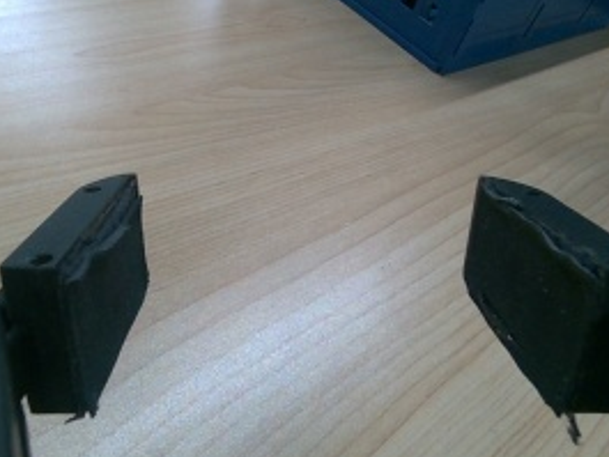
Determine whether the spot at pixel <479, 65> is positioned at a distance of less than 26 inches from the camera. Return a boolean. true
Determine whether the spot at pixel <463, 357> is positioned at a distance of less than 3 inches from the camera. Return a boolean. false
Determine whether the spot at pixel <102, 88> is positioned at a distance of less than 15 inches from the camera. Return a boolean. true
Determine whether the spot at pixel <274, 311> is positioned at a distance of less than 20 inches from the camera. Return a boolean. true
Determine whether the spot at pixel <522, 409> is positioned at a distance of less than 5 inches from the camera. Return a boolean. false
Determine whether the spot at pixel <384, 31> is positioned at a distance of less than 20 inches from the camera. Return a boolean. true
